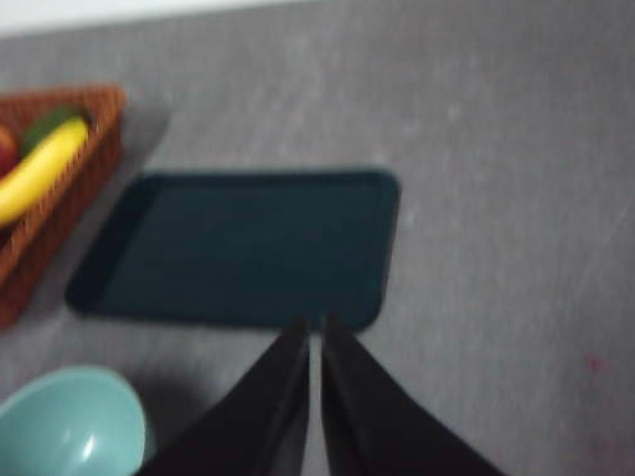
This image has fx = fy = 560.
How far is the teal bowl at (72, 429) laterally from where the fingertips are in centimeters? Round it. Leave out the unit. Count right as positive. -16
How far forward, along the gripper's axis, is the teal bowl at (72, 429) from the tips of the jaws in centimeters? Round it. Leave out the unit. 18
What is the vertical displacement of the teal bowl at (72, 429) from the gripper axis in the gripper frame in centimeters? Round it. Leave out the unit. Count up as positive. -20
